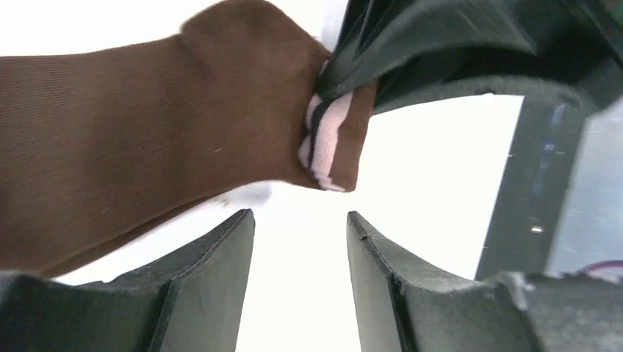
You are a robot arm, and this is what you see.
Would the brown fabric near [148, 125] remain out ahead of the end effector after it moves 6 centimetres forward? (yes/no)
No.
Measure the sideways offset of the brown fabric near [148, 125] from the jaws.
7.1 centimetres left.
